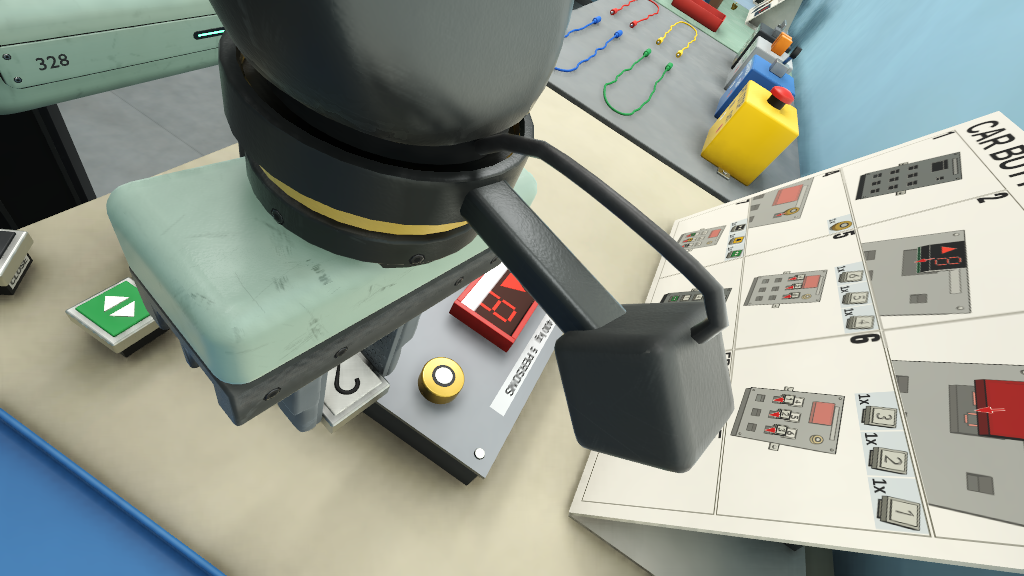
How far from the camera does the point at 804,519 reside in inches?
8.33

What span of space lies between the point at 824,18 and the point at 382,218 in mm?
2331

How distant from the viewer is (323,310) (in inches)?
3.99

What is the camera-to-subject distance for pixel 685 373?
70 mm

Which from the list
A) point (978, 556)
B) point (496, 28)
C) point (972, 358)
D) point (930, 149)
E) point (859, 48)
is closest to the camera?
point (496, 28)

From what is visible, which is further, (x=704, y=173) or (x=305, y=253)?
(x=704, y=173)

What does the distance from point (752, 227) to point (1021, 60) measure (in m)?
0.466

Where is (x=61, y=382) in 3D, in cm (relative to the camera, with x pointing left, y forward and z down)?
(24.4, 23.5, 5.1)

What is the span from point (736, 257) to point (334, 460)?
0.393 meters

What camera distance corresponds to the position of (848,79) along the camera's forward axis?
1.070 meters

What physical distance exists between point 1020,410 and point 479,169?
276 mm

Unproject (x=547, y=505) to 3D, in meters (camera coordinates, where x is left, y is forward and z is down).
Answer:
(-0.024, 0.294, 0.147)

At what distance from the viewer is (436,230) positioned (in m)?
0.102

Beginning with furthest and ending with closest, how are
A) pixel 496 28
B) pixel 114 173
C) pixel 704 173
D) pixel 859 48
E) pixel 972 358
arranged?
1. pixel 114 173
2. pixel 859 48
3. pixel 704 173
4. pixel 972 358
5. pixel 496 28

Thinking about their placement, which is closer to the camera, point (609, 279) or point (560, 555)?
point (560, 555)

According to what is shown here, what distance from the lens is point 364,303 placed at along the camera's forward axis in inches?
4.52

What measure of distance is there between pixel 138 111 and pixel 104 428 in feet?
5.318

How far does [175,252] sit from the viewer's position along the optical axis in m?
0.088

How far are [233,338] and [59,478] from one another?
22.1cm

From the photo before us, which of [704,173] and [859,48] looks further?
[859,48]

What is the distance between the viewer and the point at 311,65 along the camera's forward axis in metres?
0.064

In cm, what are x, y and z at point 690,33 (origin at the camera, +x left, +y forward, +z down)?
(-54.4, 132.4, -77.6)

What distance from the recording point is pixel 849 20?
1387 mm
